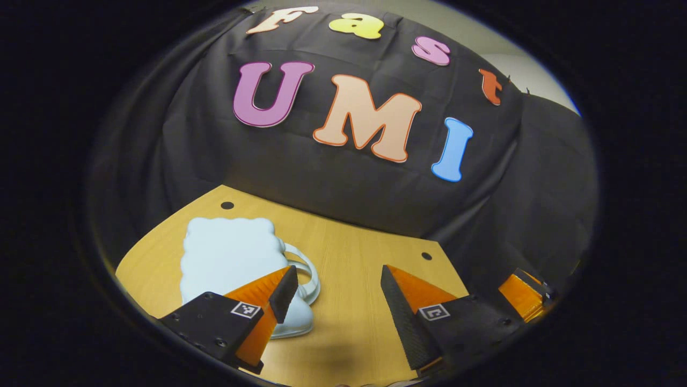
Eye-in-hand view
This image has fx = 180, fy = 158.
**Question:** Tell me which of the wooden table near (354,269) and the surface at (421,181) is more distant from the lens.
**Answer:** the surface at (421,181)

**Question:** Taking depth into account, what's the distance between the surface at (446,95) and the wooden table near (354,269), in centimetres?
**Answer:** 77.5 centimetres

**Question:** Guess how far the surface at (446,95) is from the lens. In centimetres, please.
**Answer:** 45.6 centimetres

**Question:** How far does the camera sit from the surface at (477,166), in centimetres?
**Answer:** 57.0 centimetres

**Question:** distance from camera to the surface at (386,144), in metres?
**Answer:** 0.545 metres

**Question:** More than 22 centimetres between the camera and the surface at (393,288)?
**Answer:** no

